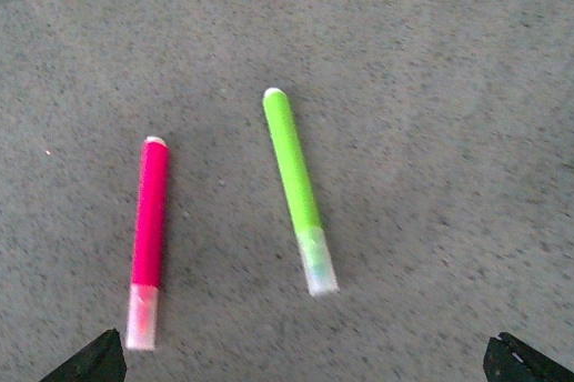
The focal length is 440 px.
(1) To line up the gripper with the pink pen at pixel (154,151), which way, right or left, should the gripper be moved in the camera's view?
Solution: Left
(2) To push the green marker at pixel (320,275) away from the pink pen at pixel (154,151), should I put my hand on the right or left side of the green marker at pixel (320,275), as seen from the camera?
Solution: Left
